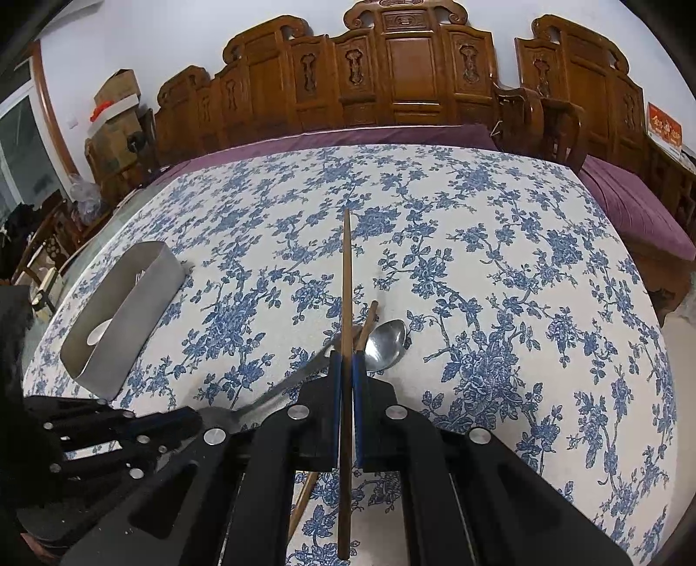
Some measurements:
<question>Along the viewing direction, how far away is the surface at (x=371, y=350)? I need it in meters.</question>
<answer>0.188m</answer>
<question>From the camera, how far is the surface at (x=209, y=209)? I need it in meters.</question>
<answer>0.434m</answer>
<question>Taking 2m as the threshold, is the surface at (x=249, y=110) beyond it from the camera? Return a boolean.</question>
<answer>false</answer>
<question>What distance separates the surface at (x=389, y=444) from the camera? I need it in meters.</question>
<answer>0.069m</answer>
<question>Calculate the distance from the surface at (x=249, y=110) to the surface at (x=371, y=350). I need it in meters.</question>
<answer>1.446m</answer>
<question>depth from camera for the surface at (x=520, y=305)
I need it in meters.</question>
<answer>0.194m</answer>
